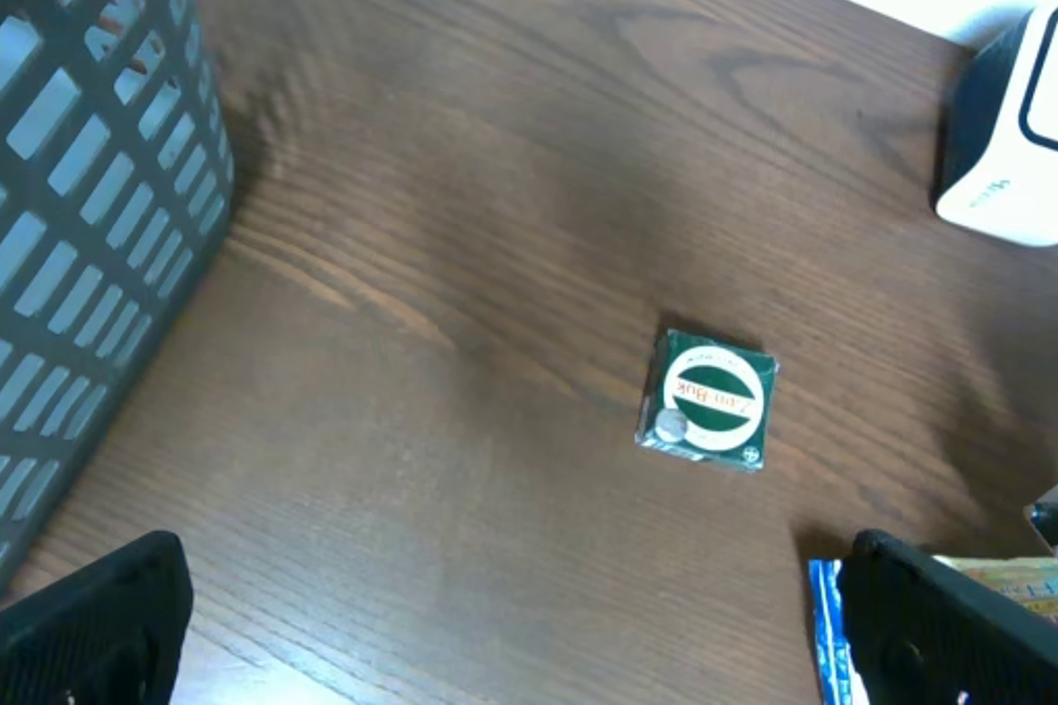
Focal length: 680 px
the green packet near [708, 382] width, estimated	6 centimeters
the green packet near [708, 382] depth	36 centimeters
